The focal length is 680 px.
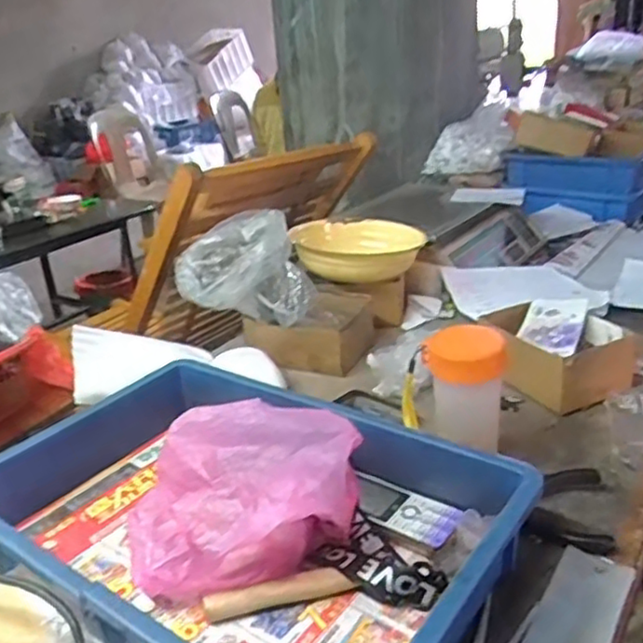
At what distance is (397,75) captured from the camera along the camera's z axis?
1.447 m

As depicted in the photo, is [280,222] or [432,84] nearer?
[280,222]

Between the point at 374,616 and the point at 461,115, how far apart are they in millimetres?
1230

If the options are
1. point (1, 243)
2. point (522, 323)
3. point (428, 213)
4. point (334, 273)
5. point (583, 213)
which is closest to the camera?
point (522, 323)

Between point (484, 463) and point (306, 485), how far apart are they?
6.19 inches

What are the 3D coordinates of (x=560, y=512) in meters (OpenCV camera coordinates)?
(0.215, 0.171, 0.606)

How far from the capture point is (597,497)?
61.9 cm

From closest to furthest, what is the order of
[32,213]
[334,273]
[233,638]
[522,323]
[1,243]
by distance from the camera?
[233,638] < [522,323] < [334,273] < [1,243] < [32,213]

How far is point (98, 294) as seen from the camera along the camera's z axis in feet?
8.845

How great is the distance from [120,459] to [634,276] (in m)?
0.791

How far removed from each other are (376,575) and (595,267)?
2.613ft

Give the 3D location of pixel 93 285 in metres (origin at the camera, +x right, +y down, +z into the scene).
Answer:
(-0.913, -0.144, 2.704)

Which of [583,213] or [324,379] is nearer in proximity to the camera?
[324,379]

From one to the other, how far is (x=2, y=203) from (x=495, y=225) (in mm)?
1576

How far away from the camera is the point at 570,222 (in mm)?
1376

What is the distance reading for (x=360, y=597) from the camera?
524 mm

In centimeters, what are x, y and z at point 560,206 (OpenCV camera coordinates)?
(49.9, -24.0, 141.0)

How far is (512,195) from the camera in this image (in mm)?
1255

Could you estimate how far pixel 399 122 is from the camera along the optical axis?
4.904 feet

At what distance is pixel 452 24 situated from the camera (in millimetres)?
1431

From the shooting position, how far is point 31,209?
2.247 metres

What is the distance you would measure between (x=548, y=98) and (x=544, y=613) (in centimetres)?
155.8

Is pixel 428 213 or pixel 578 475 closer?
pixel 578 475
